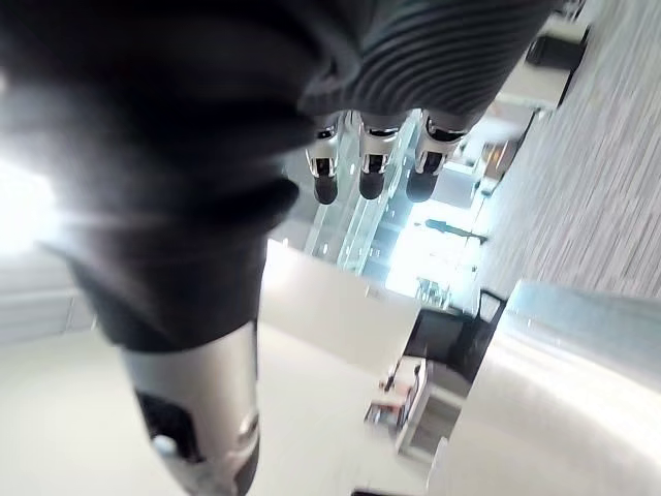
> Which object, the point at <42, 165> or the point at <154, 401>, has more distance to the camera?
point at <154, 401>
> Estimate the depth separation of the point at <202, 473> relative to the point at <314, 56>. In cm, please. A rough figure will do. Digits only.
3
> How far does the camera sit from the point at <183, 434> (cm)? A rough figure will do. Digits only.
7
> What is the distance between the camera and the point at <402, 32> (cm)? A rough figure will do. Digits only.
7
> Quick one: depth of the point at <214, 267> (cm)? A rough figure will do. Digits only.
6
